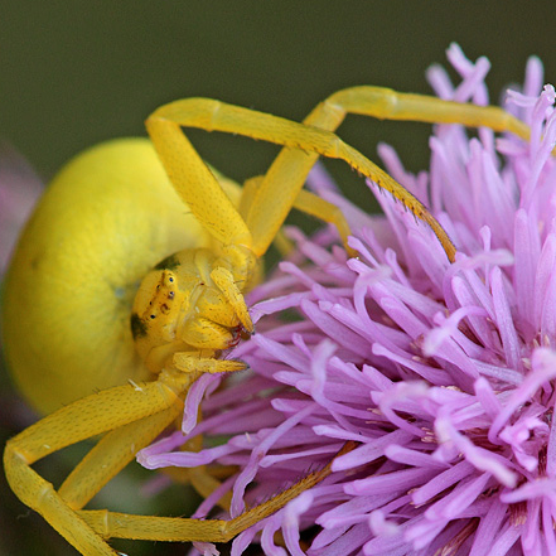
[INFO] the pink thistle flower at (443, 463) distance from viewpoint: 3.1 centimeters
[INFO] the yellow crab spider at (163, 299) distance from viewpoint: 3.4 centimeters
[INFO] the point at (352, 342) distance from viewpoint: 3.2 centimeters
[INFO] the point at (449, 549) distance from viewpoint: 3.2 centimeters
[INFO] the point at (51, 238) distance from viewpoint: 3.5 centimeters
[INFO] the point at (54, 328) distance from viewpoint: 3.5 centimeters
